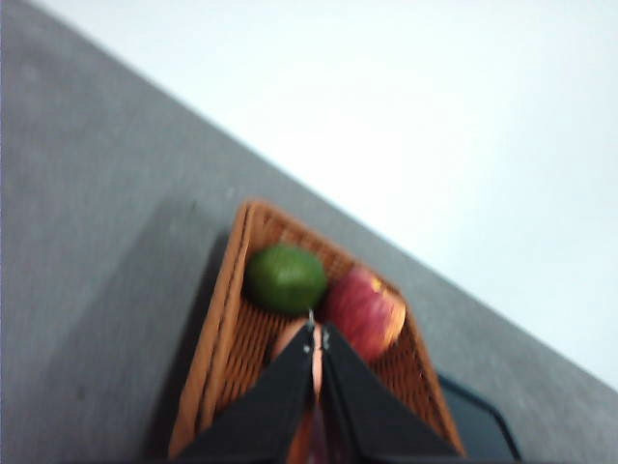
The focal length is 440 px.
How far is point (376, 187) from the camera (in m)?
0.769
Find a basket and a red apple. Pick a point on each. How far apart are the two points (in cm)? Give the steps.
Basket: pixel (222, 353), depth ≈ 22.6 cm
Red apple: pixel (361, 306), depth ≈ 36.0 cm
Offset in the image plane ≈ 8.4 cm
Depth offset = 36.0 - 22.6 = 13.4 cm
Distance = sqrt(offset in the image plane^2 + depth offset^2) = sqrt(8.4^2 + 13.4^2) = 15.8 cm
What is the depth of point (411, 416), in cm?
8.1
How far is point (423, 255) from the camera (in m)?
0.834
